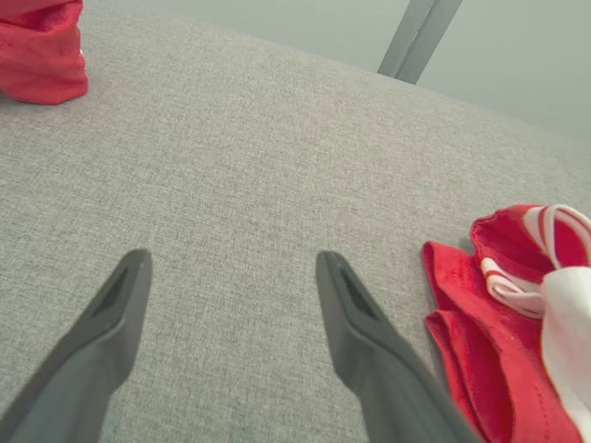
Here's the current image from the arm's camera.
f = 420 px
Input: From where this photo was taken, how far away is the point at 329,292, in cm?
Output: 9.5 centimetres
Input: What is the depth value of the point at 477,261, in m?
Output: 0.220 metres
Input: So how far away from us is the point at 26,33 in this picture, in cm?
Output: 18.6 centimetres
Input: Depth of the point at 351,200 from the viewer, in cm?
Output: 24.2 centimetres
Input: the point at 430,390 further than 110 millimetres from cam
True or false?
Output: false
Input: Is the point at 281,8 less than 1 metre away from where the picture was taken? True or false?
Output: true
